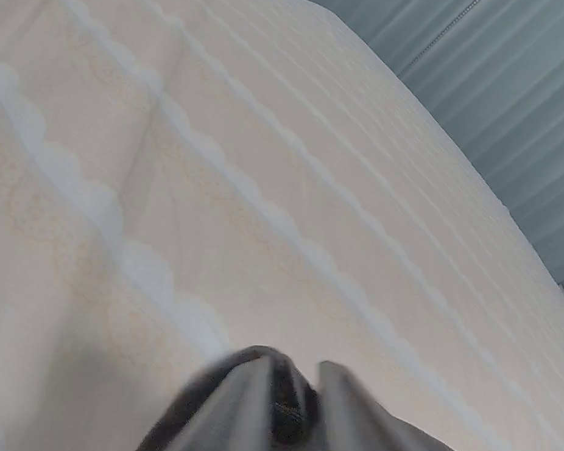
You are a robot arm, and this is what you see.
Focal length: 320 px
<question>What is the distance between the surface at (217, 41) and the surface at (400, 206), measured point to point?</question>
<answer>22.9 centimeters</answer>
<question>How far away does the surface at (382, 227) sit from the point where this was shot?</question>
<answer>24.5 centimeters</answer>
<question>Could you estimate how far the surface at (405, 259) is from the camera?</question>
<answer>24.1 centimeters</answer>
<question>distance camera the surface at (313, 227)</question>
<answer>18.8 centimeters</answer>
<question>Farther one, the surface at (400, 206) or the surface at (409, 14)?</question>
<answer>The surface at (409, 14)</answer>
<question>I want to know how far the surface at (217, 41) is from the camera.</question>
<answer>25.1 centimeters</answer>
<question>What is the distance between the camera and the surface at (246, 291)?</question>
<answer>13.4 centimeters</answer>
